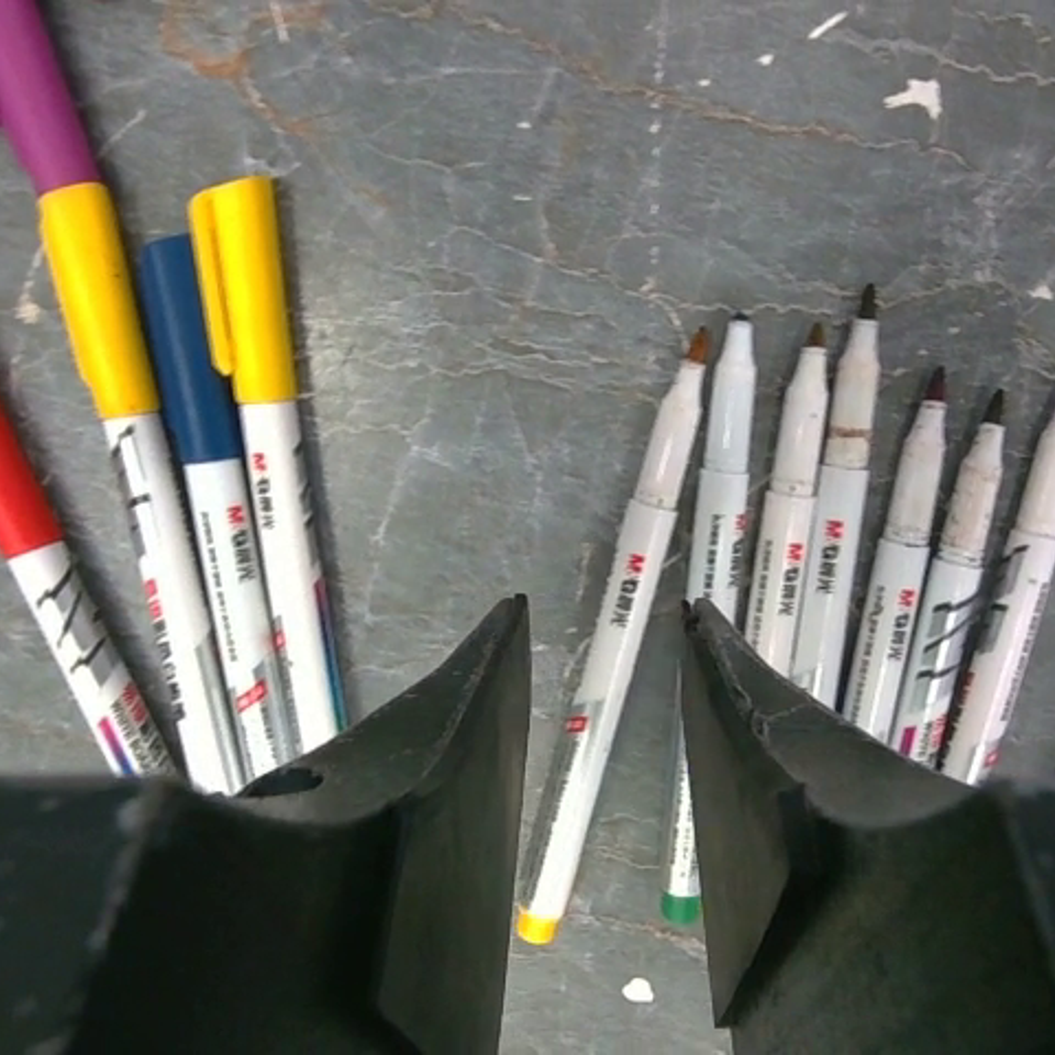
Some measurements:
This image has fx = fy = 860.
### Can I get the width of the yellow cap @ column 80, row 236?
approximately 1.3 cm

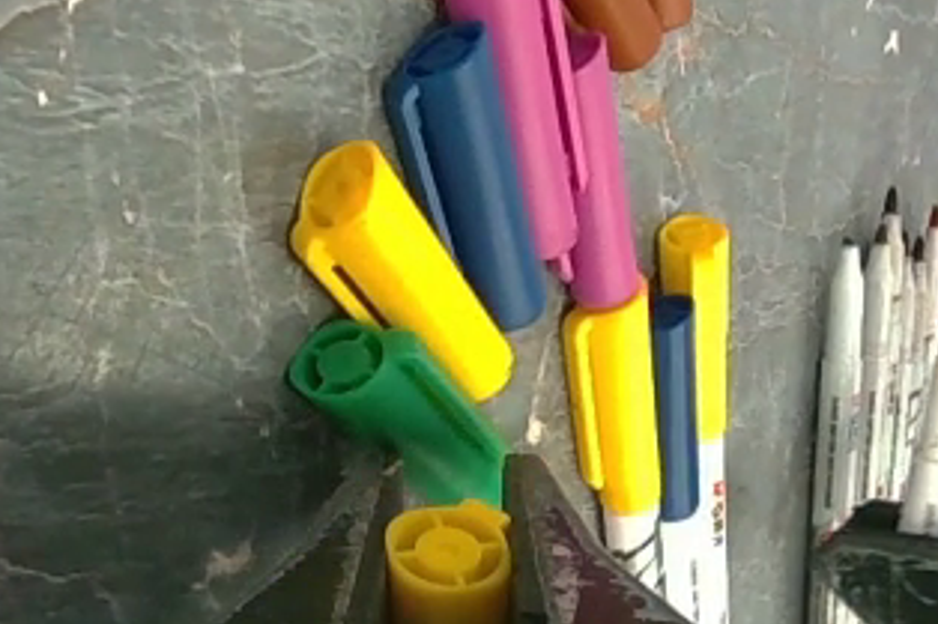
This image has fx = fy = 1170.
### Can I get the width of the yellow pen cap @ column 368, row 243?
approximately 1.3 cm

